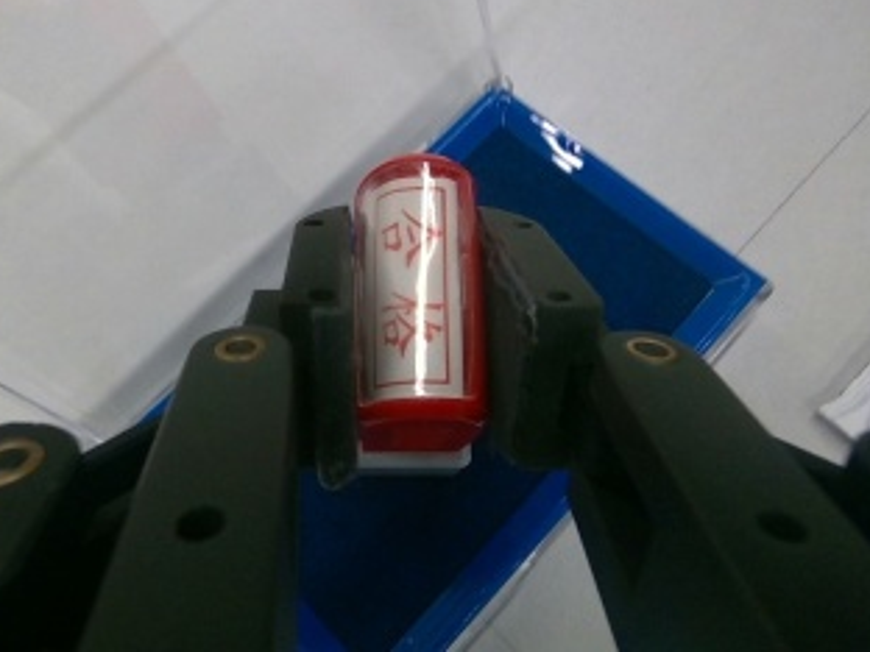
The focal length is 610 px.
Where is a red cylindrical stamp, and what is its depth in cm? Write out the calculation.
Position in the image: (416, 246)
Edges: (414, 154), (424, 449)
Span in the image = √((424 - 414)² + (449 - 154)²) = 295 px
Real span ≈ 5.2 cm
Distance from the camera = focal length × real span / span in the image = 610 × 5.2 / 295 = 10.8 cm
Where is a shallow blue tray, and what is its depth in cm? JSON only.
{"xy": [416, 544], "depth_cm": 12.9}
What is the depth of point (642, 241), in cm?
14.6
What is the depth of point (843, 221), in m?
0.158
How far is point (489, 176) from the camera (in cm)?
15.5
